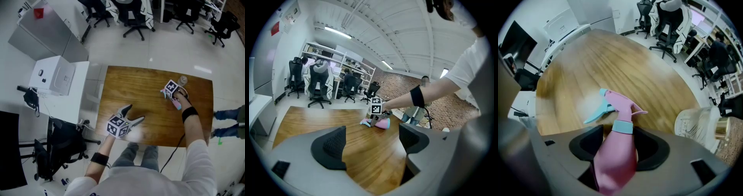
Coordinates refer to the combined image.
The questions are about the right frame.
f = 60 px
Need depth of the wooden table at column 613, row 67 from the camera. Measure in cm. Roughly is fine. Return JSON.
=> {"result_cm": 13}
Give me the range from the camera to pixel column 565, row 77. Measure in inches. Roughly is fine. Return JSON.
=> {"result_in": 6}
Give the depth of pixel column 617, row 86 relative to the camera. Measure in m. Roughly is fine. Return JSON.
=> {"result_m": 0.12}
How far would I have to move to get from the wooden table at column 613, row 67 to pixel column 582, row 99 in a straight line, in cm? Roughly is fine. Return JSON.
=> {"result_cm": 10}
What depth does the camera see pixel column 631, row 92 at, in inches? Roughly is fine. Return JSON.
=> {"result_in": 5}
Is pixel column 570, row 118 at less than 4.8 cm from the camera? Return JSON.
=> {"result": false}
